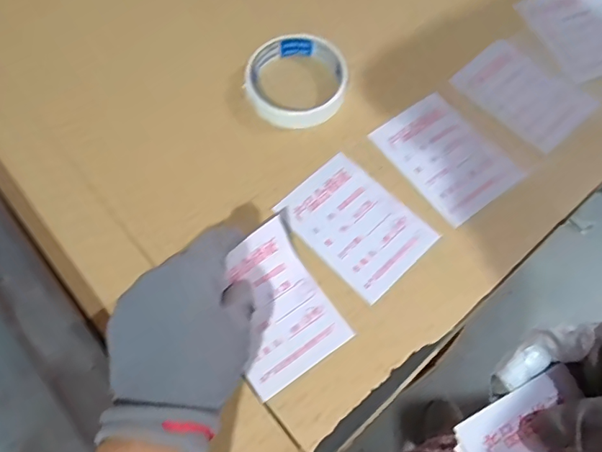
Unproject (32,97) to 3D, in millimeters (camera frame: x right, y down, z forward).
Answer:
(-241, -115, 426)

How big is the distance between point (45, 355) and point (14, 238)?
92mm

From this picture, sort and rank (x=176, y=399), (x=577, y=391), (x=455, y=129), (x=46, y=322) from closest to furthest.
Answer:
(x=176, y=399)
(x=577, y=391)
(x=46, y=322)
(x=455, y=129)

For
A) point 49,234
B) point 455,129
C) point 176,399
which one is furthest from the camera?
point 455,129

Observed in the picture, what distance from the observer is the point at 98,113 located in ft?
1.364

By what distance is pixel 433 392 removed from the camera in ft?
3.601

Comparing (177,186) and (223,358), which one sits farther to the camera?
(177,186)

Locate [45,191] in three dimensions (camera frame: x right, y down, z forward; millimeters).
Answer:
(-203, -27, 377)

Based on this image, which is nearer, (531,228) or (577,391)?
(577,391)

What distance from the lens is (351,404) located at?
0.314 metres

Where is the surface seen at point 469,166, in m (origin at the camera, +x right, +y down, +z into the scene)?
(0.137, -0.048, 0.386)

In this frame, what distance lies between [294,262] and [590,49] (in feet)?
1.133

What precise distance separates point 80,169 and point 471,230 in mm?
314

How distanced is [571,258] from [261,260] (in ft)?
4.150

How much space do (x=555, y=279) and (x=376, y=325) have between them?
1.197m

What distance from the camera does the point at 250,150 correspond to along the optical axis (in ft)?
1.303

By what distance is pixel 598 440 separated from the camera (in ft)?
0.810

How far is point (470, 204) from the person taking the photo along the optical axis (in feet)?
1.220

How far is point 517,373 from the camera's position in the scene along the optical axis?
27.0 centimetres

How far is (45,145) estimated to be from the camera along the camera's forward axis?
399 millimetres

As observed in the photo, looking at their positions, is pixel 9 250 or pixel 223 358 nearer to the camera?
pixel 223 358

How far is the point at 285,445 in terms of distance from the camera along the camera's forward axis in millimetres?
302

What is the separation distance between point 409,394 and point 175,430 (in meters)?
0.988
